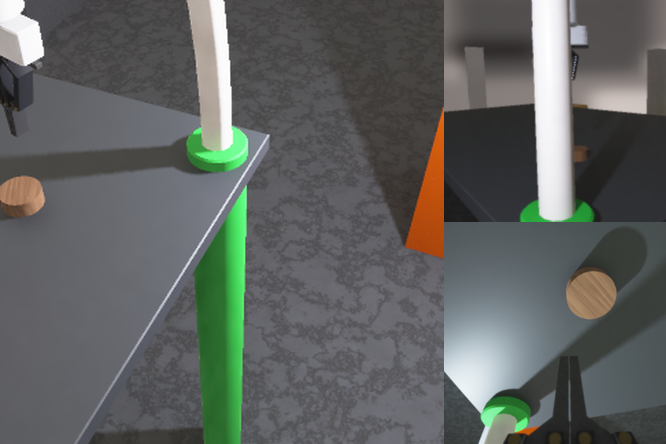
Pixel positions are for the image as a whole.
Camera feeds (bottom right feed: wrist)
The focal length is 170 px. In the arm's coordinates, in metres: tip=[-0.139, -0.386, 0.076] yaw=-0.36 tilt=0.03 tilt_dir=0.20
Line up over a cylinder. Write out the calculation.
Cylinder: pixel (590, 292)
Going straight down, the gripper lands at: (566, 296)
Gap right in the picture ≈ 0.028 m
Gap up in the picture ≈ 0.012 m
Picture right, in the arm's axes = (cos(yaw), sin(yaw)) = (cos(-0.36), sin(-0.36)) = (0.936, -0.352)
Picture up, in the arm's axes = (-sin(yaw), cos(yaw)) = (0.352, 0.936)
Move = gap right × picture right + gap up × picture up = 0.028 × (0.936, -0.352) + 0.012 × (0.352, 0.936) = (0.030, 0.001) m
Target = tip + move = (-0.139, -0.386) + (0.030, 0.001) = (-0.109, -0.385) m
Distance to move = √(0.030² + 0.001²) = 0.030 m
Lined up before moving (within 0.02 m)? 0.030 ≥ 0.02, so no
